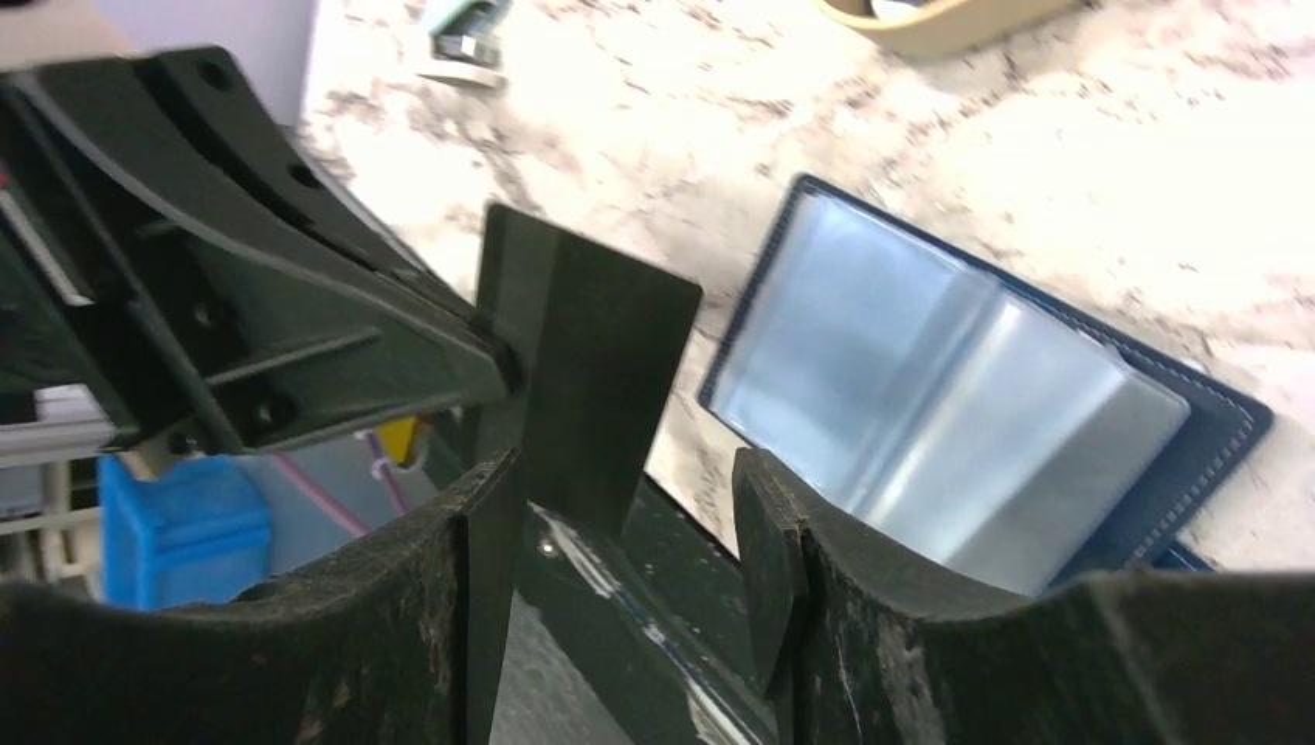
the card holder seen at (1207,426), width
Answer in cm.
around 8.4 cm
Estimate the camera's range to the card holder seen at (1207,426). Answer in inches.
around 6.7 in
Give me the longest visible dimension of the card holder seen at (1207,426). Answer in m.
around 0.153 m
